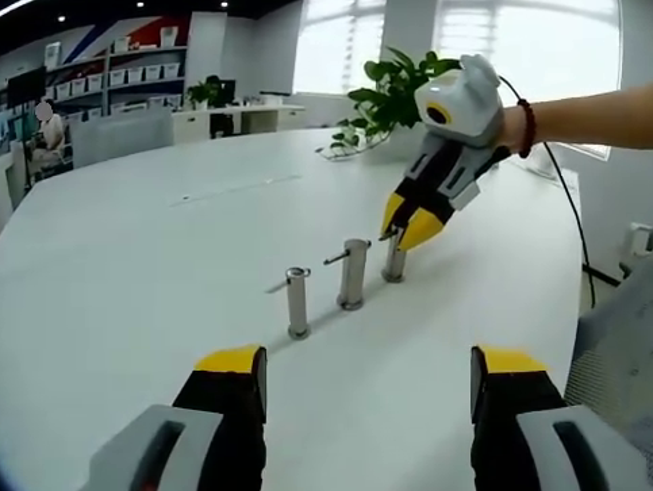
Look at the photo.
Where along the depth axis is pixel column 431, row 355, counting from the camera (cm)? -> 21.5
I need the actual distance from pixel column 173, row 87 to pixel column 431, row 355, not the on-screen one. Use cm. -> 546.8
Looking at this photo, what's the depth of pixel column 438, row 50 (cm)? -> 211.8
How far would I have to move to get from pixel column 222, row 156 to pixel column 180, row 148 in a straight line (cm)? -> 26.6
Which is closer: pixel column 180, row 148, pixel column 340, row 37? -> pixel column 180, row 148
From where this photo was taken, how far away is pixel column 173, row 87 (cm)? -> 395.9
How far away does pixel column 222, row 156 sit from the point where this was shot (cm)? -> 76.1
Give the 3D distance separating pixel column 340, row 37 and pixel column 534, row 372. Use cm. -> 405.9
